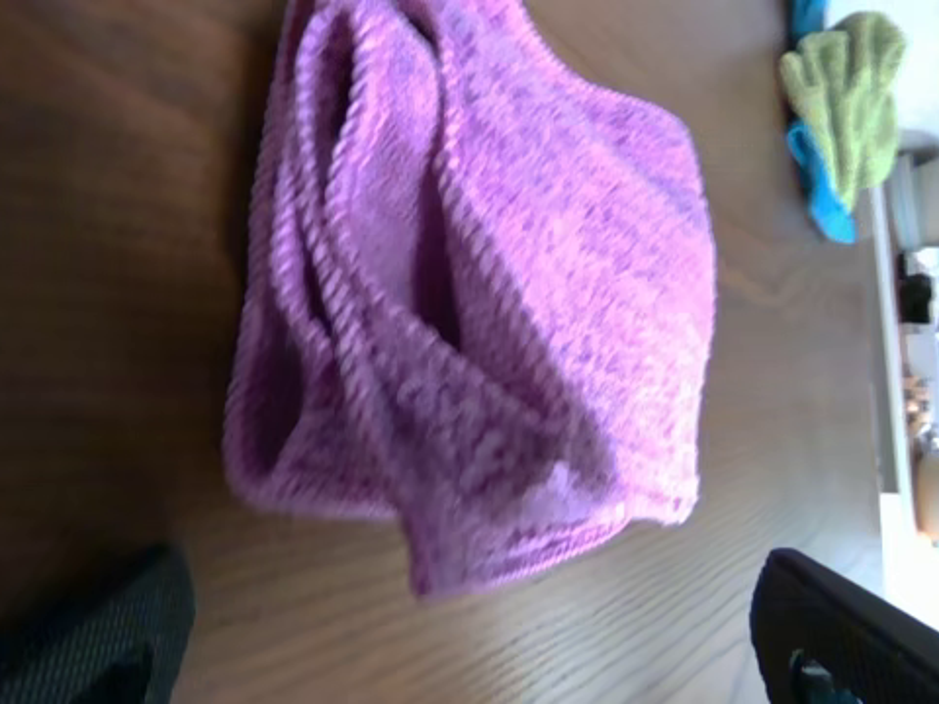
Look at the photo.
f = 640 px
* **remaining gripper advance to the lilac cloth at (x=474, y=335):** 0.4 in
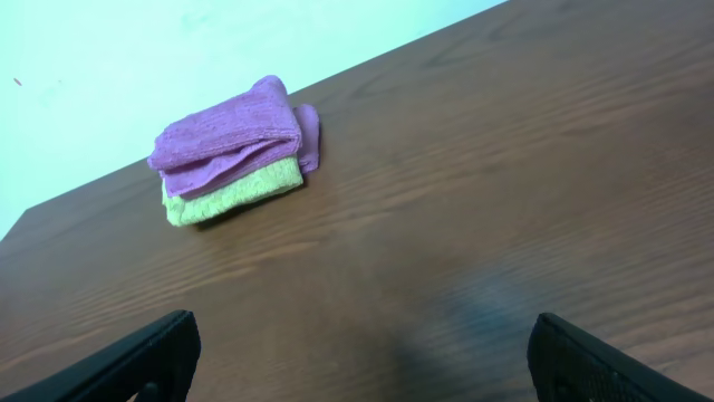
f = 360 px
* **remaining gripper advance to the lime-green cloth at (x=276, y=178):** 10.8 in
